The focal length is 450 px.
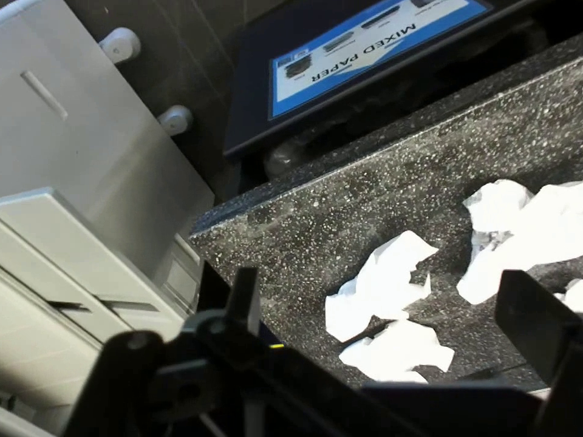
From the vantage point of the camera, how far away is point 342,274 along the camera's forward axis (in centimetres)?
47.1

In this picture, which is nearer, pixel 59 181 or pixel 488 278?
pixel 488 278

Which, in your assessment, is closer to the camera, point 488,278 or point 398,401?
point 398,401

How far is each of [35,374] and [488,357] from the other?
0.623m

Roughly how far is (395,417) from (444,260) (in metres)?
0.416

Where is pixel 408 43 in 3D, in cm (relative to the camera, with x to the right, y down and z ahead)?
(14.2, -21.2, 54.0)

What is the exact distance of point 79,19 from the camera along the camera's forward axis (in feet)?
3.693

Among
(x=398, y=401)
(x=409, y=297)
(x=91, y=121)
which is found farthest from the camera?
(x=91, y=121)

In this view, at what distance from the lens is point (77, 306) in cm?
53.5

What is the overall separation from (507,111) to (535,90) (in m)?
0.024

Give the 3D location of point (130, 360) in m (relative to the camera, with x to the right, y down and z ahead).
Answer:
(-0.036, 0.031, 0.098)

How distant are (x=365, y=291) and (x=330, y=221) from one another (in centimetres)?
8.2

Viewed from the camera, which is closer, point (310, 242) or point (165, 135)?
point (310, 242)

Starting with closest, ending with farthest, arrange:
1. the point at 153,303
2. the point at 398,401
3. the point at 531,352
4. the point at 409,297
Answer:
1. the point at 398,401
2. the point at 531,352
3. the point at 153,303
4. the point at 409,297

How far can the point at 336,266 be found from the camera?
46.4cm

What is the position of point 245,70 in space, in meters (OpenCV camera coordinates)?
(-0.085, -0.271, 0.819)

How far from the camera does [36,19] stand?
3.150ft

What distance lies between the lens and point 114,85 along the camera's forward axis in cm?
113.3

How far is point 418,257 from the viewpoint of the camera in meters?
0.449

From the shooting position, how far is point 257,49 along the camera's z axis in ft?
2.890

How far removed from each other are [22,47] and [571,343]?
104.0 cm

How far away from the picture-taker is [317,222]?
0.427 meters

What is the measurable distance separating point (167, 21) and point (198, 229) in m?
0.889
